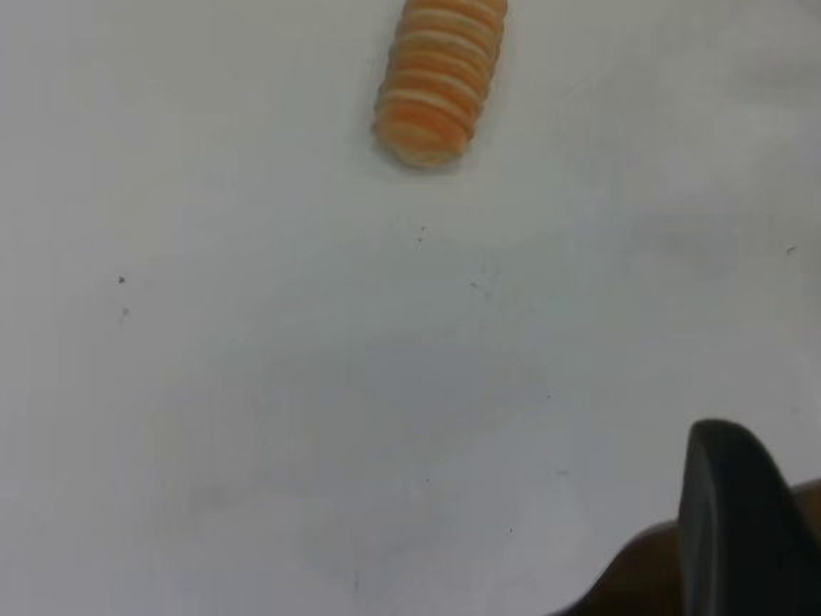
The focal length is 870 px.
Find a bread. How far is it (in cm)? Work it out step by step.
Pixel: (438, 63)
Edge pixels: (389, 49), (491, 81)
Apparent size = √((491 − 389)² + (81 − 49)²) = 107 px
Actual size ≈ 6.4 cm
Distance from the camera = focal length × actual size / apparent size = 870 × 6.4 / 107 = 52.0 cm
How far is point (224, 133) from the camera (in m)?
0.524
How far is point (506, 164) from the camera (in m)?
0.517
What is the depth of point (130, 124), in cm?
52.6
